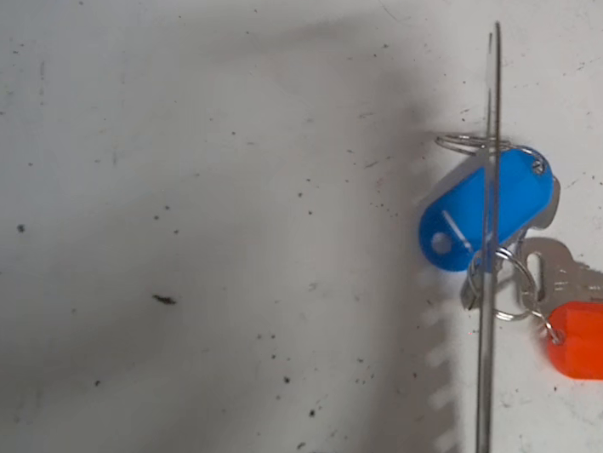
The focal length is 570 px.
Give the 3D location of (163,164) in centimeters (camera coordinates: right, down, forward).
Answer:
(-3.3, -1.6, 17.0)

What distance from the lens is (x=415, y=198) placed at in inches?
6.85

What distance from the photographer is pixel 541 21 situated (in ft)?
0.65

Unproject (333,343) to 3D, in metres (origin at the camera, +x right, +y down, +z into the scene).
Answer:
(0.010, 0.029, 0.161)

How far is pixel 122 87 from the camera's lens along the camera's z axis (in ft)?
0.57

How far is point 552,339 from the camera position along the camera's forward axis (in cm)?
16.3

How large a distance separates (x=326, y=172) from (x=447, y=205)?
3.7 centimetres

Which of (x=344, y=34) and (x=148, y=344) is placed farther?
(x=344, y=34)

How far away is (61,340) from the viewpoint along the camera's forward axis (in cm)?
15.6

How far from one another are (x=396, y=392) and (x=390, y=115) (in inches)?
3.09

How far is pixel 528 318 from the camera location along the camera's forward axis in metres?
0.17

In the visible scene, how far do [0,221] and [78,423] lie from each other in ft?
0.16

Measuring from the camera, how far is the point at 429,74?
0.612 feet

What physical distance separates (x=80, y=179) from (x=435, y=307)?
9.7cm

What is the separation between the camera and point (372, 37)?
0.617 feet
